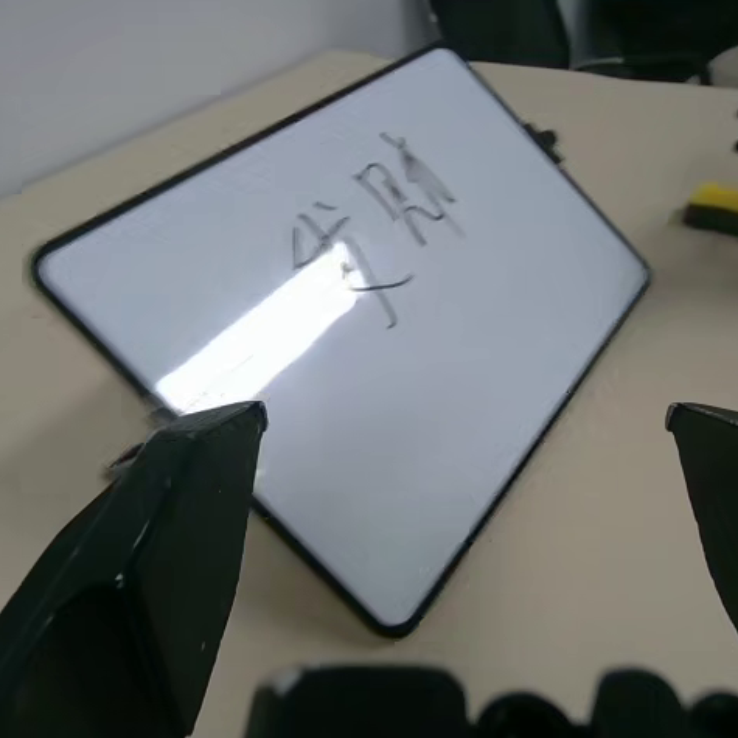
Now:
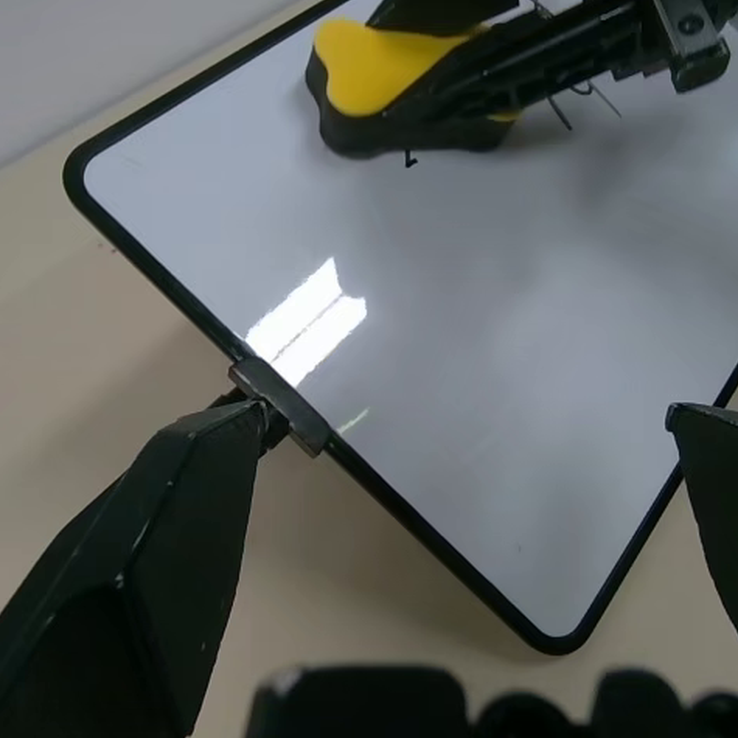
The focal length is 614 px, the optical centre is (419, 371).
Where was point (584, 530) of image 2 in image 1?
[420, 543]
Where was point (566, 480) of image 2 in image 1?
[407, 505]
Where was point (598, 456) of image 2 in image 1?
[433, 488]
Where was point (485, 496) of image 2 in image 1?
[344, 515]
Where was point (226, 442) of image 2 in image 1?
on the gripper
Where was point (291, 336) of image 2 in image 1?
[200, 391]
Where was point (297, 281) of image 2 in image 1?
[207, 351]
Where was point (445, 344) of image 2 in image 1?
[318, 401]
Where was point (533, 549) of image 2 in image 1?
[379, 555]
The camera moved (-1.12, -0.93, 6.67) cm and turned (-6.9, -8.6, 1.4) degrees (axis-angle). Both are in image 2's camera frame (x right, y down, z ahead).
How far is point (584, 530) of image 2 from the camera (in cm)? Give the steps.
Same point in image 1: (420, 543)
Lens distortion: small
With the camera's turn undone = (420, 543) rotated by (6.9, 8.6, -1.4) degrees = (515, 466)
Parallax in x = 515 − 584 = -69 px
Pixels from centre = 515 − 419 = 96 px
Depth = (focal length × move right − pixels from centre × move ahead) ÷ parallax = (614 × (-1.12) − 96 × 6.67) ÷ (-69) = (-687.68 − 640.32) ÷ (-69) = -1328 ÷ (-69) = 19.2 cm
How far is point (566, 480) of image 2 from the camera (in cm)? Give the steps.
Same point in image 1: (407, 505)
Lens distortion: small
With the camera's turn undone = (407, 505) rotated by (6.9, 8.6, -1.4) degrees = (501, 429)
Parallax in x = 501 − 566 = -65 px
Pixels from centre = 501 − 419 = 82 px
Depth = (focal length × move right − pixels from centre × move ahead) ÷ parallax = (614 × (-1.12) − 82 × 6.67) ÷ (-65) = (-687.68 − 546.94) ÷ (-65) = -1234.62 ÷ (-65) = 19.0 cm
